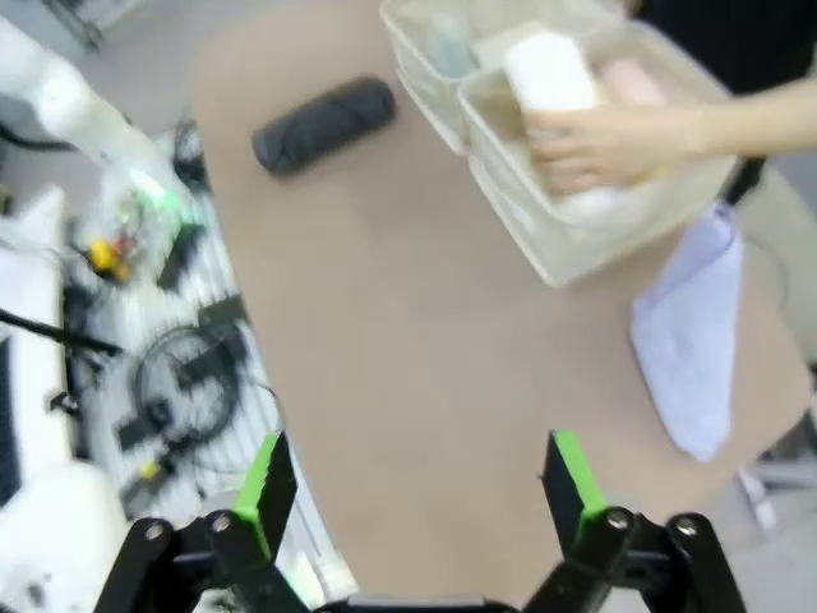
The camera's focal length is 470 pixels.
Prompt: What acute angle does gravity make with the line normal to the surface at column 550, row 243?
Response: 89 degrees

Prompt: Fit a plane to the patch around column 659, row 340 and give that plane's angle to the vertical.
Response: 19 degrees

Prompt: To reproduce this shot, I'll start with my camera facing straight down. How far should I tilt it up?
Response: 23 degrees

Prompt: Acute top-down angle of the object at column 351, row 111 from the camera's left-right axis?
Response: 26 degrees

